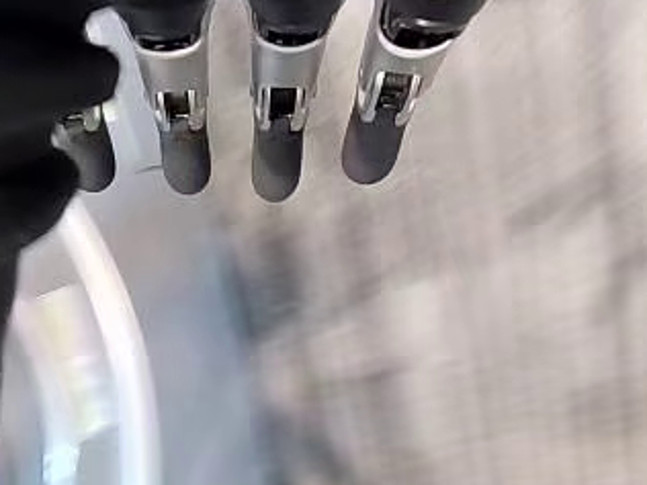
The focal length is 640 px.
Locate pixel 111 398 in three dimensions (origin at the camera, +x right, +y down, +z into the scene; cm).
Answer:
(-12.3, 8.9, 35.3)

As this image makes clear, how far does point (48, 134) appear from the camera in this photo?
0.061 meters

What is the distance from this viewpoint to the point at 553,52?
1.525 ft

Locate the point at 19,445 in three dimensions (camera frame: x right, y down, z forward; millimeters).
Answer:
(-166, 109, 322)

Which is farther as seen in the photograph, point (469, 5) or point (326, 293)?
point (326, 293)

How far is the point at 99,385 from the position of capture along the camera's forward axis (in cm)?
34.6

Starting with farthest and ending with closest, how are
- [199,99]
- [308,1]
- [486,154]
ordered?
[486,154], [199,99], [308,1]

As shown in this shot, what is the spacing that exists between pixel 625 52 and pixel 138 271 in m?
0.331

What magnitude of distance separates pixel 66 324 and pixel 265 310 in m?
0.223

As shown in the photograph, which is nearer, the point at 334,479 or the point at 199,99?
the point at 199,99

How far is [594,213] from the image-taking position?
481 millimetres

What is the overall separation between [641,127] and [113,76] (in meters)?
0.456

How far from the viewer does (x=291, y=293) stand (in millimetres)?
532

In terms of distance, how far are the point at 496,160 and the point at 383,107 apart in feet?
1.153

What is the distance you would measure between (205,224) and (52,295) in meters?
0.205

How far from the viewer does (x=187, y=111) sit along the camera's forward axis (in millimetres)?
151

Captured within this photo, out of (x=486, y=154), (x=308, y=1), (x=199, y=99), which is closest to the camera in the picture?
(x=308, y=1)

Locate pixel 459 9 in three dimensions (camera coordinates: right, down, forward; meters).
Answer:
(0.019, -0.033, 0.104)

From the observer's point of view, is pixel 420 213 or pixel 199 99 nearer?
pixel 199 99

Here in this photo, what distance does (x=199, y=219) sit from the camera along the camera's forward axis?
0.518 meters

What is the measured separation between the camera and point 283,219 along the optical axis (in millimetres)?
522

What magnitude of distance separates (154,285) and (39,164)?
1.234 feet

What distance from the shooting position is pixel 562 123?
47.4 cm
